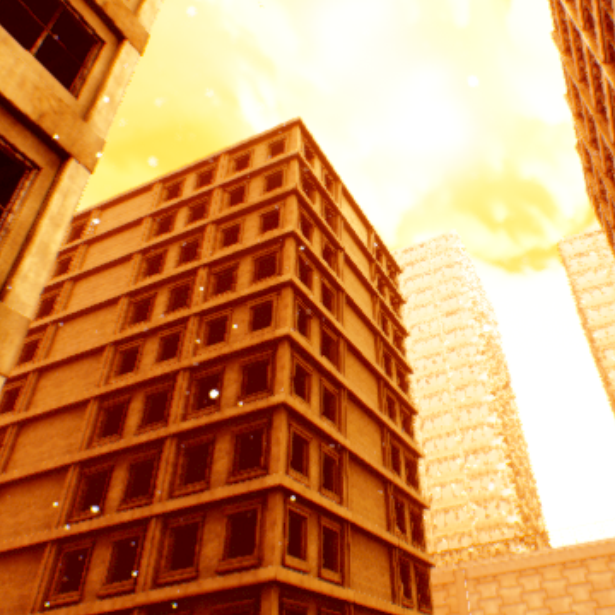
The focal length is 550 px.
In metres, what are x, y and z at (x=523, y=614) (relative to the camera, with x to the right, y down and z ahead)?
(19.19, 26.81, 47.01)

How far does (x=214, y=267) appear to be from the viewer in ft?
94.3

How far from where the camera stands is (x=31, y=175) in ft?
22.9

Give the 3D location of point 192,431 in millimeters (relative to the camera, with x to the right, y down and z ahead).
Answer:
(-4352, 4850, 23147)

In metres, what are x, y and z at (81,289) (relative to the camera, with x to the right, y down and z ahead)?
(-12.66, -1.19, 34.10)

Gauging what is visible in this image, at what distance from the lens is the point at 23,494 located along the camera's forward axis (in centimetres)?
2663

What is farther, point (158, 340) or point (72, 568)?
point (158, 340)

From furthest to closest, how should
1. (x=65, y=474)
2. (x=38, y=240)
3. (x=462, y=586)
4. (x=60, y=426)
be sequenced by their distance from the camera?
(x=462, y=586), (x=60, y=426), (x=65, y=474), (x=38, y=240)

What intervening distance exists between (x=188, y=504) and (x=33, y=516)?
28.1 ft

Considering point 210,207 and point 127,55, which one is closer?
point 127,55

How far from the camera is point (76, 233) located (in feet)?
128

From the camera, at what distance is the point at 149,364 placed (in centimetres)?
2712

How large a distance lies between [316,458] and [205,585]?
6.05m

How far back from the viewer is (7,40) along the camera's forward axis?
716cm

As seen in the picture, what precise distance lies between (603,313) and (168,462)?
61.8 meters

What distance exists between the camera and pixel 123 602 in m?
20.2

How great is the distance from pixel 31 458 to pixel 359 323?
17011 mm

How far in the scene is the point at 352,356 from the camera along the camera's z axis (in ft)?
96.5

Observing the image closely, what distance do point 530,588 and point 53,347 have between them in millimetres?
43411

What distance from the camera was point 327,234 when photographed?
102ft

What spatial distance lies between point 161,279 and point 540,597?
1673 inches

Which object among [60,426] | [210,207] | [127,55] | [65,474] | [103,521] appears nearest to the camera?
[127,55]

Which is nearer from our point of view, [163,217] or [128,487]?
[128,487]
